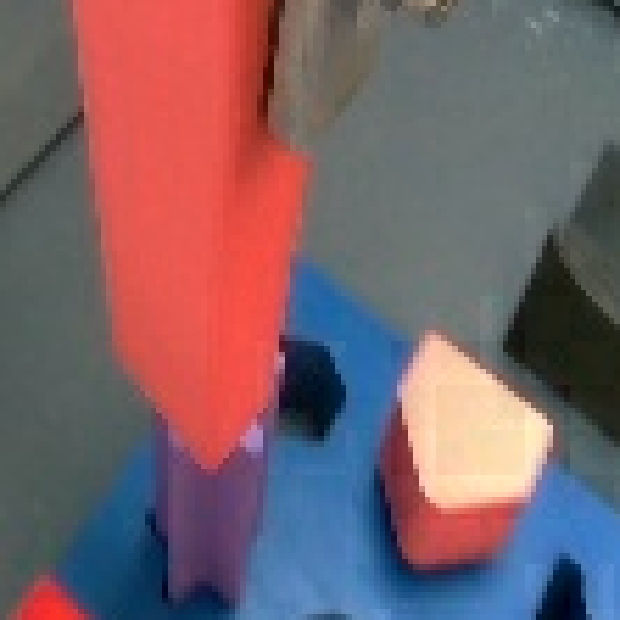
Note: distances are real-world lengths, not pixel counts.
Please compute the straight-line distance between pixel (231, 354) and pixel (53, 148).
35.1 cm
Looking at this photo, what's the depth of pixel (53, 148)?
50.4 cm
please estimate depth for pixel (2, 287)
46.0 cm
Is pixel (337, 209) or pixel (231, 354) the nearer one?
Pixel (231, 354)
Estimate the camera's range to pixel (388, 80).
56.2 cm
Estimate the distance that separates pixel (2, 287) and pixel (511, 136).
31.1 cm
What distance is there between pixel (337, 209) and pixel (293, 550)?
18.5 cm
Pick the nearer of pixel (511, 136) and pixel (293, 550).
Pixel (293, 550)
